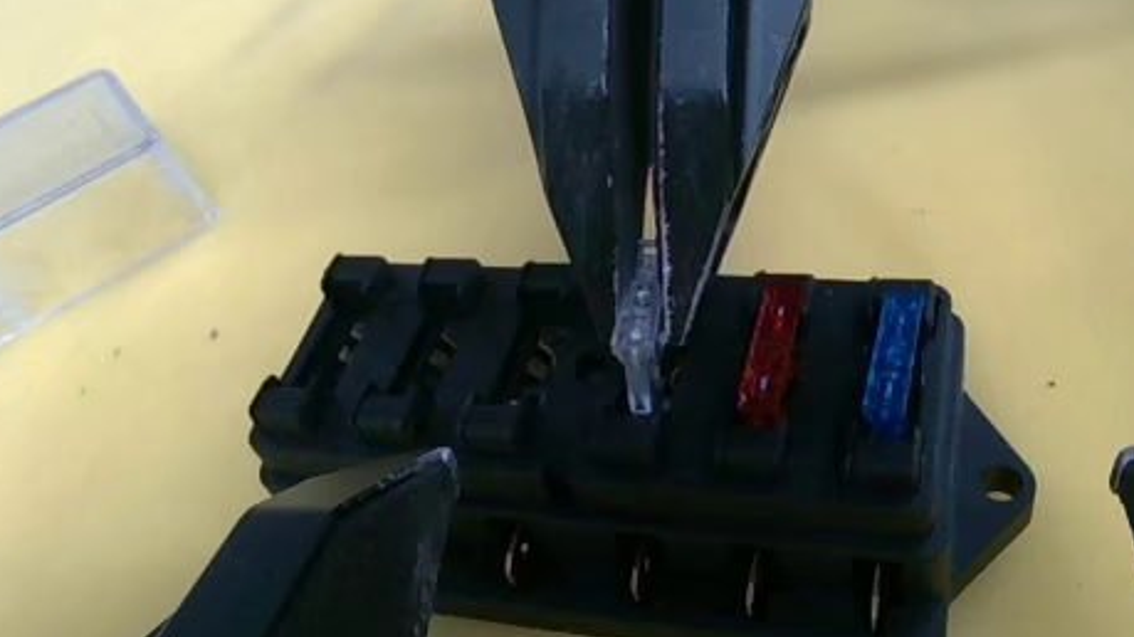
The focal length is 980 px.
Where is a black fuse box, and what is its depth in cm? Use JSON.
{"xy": [806, 539], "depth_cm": 12.0}
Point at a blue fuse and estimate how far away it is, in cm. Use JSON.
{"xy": [888, 386], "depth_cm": 11.9}
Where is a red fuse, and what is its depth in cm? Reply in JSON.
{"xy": [774, 344], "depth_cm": 12.5}
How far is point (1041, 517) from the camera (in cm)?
13.9
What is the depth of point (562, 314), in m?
0.140
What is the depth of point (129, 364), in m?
0.181
